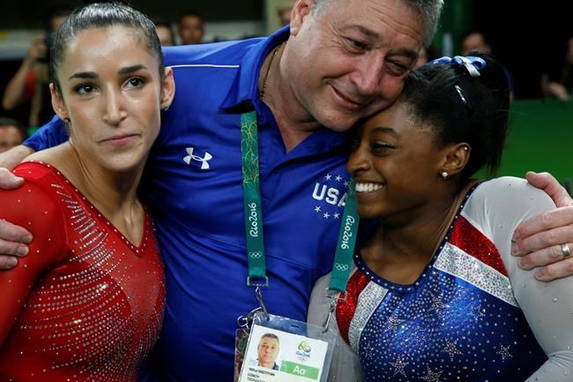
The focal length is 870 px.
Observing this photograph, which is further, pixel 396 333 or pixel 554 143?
pixel 554 143

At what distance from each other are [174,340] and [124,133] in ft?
2.02

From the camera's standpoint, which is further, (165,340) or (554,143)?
(554,143)

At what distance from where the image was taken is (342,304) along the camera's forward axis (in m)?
2.32

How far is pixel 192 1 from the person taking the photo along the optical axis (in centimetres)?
964

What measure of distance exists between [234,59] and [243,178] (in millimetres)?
416

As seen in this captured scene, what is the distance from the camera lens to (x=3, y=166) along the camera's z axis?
8.06 feet

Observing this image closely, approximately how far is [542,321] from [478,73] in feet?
2.17

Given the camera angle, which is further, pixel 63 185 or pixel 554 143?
pixel 554 143

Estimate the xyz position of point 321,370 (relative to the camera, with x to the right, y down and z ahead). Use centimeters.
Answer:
(9, 45, 221)

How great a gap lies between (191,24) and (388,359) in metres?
5.58

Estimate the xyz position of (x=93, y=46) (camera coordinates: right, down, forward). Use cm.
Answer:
(-46, -34, 208)

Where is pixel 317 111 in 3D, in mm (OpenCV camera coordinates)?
(84, -213, 2340)

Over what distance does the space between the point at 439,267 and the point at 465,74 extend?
1.68 feet

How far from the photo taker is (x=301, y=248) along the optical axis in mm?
2369

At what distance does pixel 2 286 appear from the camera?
6.31 ft

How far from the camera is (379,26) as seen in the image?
2197 mm

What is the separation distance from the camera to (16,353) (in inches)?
79.4

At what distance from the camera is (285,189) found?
240cm

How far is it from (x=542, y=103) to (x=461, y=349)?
457cm

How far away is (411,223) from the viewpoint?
2.35m
